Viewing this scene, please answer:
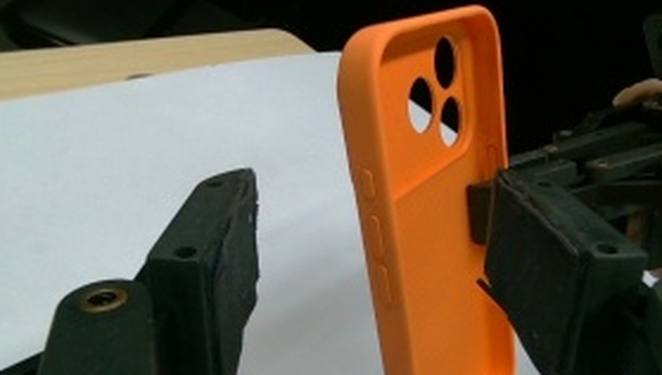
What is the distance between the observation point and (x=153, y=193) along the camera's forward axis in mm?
352

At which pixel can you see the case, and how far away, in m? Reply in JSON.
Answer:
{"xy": [418, 236], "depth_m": 0.159}

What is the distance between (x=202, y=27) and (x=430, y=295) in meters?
1.000

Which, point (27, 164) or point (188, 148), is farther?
point (188, 148)

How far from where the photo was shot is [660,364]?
2.50 inches

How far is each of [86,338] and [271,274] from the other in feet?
0.883

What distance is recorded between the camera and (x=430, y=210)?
162mm

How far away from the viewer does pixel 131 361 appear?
0.197 feet

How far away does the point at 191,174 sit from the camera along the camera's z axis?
0.379 metres

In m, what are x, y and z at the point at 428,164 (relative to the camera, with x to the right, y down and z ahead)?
(0.030, -0.007, 0.160)

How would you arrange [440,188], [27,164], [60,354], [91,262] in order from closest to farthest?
[60,354] → [440,188] → [91,262] → [27,164]

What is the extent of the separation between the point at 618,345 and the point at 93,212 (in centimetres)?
31.3

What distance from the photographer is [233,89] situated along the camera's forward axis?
485 millimetres

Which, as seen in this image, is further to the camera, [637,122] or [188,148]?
[188,148]

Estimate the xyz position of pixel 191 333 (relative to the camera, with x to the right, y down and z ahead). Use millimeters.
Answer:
(-21, 22, 78)

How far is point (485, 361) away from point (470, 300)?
34 mm

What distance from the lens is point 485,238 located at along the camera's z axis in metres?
0.184

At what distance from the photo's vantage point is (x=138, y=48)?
530 millimetres
